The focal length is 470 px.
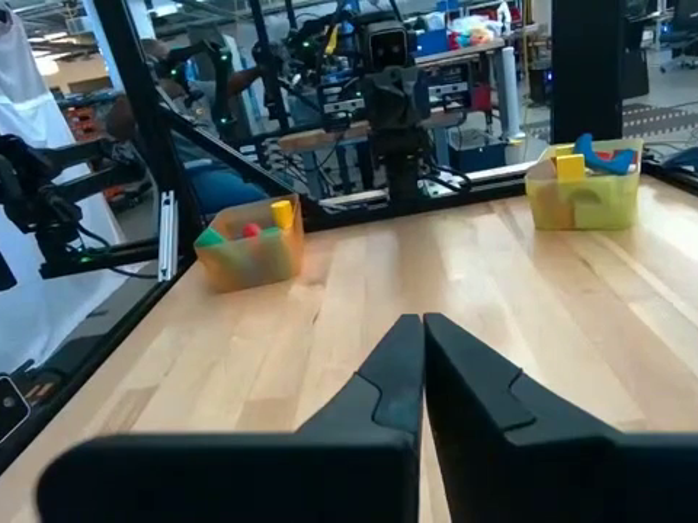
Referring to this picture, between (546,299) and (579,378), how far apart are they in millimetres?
112

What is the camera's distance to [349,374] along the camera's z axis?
0.378m

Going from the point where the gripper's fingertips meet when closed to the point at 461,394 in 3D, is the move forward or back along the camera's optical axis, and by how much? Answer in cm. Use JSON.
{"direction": "back", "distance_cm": 3.6}

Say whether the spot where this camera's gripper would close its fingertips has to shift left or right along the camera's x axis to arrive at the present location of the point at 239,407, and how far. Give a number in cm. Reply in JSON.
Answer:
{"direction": "left", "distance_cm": 9.9}

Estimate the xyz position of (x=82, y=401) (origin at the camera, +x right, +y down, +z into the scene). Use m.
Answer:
(-0.233, 0.123, 0.420)

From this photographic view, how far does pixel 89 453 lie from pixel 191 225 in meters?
0.785

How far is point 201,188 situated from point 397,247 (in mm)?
390

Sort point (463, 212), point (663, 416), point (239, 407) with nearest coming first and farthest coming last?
point (663, 416)
point (239, 407)
point (463, 212)

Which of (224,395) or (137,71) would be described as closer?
(224,395)

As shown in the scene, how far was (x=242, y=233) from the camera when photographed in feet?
2.385

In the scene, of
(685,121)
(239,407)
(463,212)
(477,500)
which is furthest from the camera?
(685,121)

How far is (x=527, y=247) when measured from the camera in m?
0.532

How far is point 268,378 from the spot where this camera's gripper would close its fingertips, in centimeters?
30.7

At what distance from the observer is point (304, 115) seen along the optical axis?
6.901 feet

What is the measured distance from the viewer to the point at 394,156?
0.709 m

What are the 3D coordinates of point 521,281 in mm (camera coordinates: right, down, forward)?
(171, 19, 461)

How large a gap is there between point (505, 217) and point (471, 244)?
98 millimetres

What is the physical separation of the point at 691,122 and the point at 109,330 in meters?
4.372

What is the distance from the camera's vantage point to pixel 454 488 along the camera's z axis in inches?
3.09

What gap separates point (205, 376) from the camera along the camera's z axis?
41.6cm

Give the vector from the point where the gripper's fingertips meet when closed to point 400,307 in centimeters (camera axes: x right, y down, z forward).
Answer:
(3.6, 2.6, 35.4)

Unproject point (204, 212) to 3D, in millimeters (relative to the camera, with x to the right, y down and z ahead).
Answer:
(-247, -83, 820)

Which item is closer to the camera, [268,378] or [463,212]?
[268,378]

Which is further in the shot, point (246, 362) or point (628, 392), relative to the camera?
point (246, 362)

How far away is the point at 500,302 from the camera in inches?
16.94

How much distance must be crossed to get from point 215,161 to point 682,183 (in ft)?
2.274

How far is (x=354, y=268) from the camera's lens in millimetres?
579
